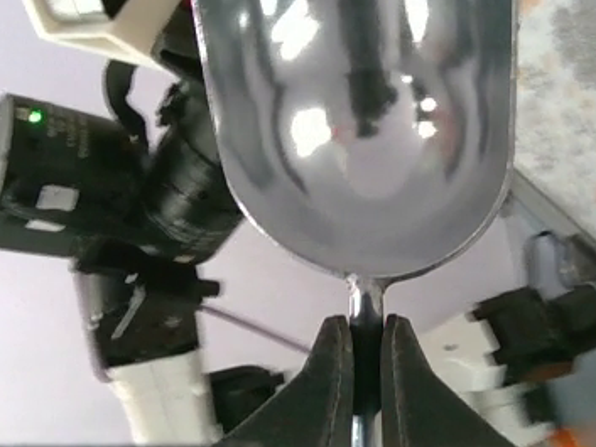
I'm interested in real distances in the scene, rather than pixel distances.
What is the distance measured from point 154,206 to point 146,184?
0.036 feet

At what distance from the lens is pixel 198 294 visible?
0.367 metres

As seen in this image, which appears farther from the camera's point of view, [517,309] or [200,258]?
[517,309]

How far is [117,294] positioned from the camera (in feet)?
1.165

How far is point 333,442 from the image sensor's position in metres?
0.077

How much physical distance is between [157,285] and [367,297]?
241mm

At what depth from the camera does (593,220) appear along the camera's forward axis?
608 mm

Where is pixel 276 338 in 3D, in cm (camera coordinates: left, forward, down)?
(2.9, 92.4, 15.9)

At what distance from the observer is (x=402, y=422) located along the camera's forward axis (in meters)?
0.083

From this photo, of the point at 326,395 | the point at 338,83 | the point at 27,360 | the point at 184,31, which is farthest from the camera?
the point at 27,360

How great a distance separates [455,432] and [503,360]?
1.746ft

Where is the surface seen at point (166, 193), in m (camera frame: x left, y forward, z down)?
(0.061, 0.323, -0.014)

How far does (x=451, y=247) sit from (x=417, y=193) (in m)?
0.013

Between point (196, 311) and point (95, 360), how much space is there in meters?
0.067

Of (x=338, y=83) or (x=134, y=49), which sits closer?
(x=338, y=83)

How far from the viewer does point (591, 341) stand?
595mm

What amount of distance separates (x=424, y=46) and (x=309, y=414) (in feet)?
0.210

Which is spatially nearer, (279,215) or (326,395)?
(326,395)

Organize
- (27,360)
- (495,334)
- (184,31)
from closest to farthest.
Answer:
(184,31)
(495,334)
(27,360)

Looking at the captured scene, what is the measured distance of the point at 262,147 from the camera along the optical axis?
123 millimetres

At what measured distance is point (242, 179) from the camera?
0.127m

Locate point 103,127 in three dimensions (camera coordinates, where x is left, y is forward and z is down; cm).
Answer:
(8.7, 31.6, -4.4)

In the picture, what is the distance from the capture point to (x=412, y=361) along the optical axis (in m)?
0.107
